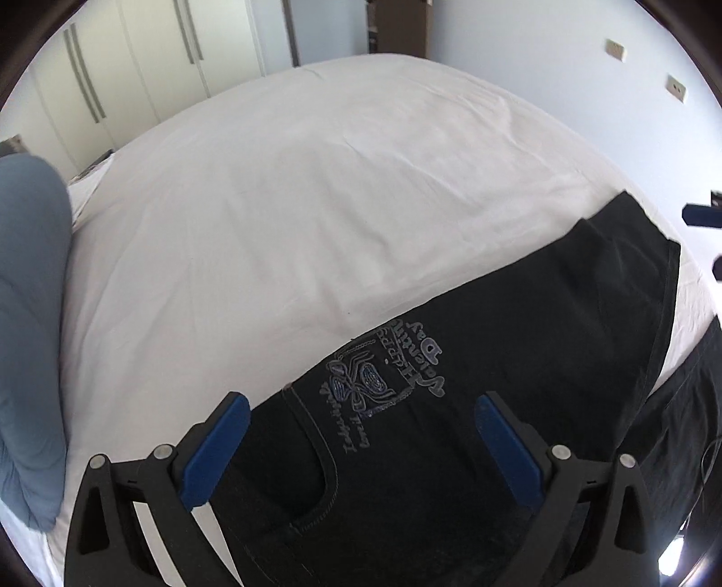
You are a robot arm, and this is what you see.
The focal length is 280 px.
Q: How far is it from point (198, 256) over to point (389, 509)?
(A) 48 centimeters
(B) 34 centimeters
A: B
Q: Is point (330, 101) nearer the camera than point (198, 256), or is it the reverse?
(A) point (198, 256)
(B) point (330, 101)
A: A
Q: What's the length of the vector from point (213, 356) to point (553, 226)?
(A) 71 centimeters
(B) 26 centimeters
(C) 42 centimeters
(D) 118 centimeters
A: C
Q: Work out how far point (396, 268) is from the camera's viewpoint.
(A) 127 centimeters
(B) 27 centimeters
(C) 59 centimeters
A: B
Q: How far is point (213, 356) from me, looking through this camera?
(A) 86 centimeters
(B) 24 centimeters
(C) 46 centimeters
A: B
Q: Need depth of point (389, 509) from the camera.
(A) 15 centimeters
(B) 24 centimeters
A: A
Q: Which of point (553, 226) and point (512, 472) is at the front, depth-wise?
(A) point (512, 472)
(B) point (553, 226)
A: A
